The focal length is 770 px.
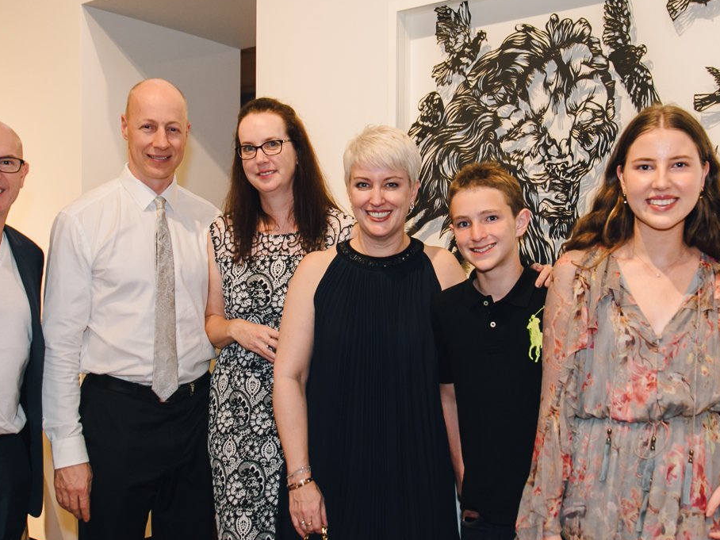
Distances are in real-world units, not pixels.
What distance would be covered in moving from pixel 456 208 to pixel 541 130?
0.56 m

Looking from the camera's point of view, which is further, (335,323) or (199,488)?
(199,488)

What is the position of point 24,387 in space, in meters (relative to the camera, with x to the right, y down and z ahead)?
(-1.01, 0.35, 2.25)

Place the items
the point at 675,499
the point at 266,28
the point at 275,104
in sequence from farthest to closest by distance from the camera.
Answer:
the point at 266,28
the point at 275,104
the point at 675,499

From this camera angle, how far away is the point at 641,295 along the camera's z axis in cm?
169

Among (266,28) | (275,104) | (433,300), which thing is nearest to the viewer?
(433,300)

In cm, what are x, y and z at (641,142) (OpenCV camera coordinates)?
(60, -27, 169)

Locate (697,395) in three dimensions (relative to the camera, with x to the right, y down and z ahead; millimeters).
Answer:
(688, 257, 1601)

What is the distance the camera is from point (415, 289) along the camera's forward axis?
1.91 m

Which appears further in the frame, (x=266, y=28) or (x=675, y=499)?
(x=266, y=28)

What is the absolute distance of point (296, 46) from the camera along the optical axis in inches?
112

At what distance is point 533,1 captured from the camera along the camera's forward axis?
7.42 ft

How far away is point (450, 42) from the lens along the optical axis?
2410 mm

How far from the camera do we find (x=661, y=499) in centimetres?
159

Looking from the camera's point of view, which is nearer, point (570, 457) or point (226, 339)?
point (570, 457)

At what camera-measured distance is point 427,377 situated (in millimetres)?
1846

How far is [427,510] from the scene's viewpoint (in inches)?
71.8

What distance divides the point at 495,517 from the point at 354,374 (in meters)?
0.47

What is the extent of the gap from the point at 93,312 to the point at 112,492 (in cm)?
53

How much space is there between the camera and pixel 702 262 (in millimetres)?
1712

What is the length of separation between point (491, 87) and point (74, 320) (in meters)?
1.41

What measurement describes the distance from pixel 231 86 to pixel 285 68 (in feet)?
5.25

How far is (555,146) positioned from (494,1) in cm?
49
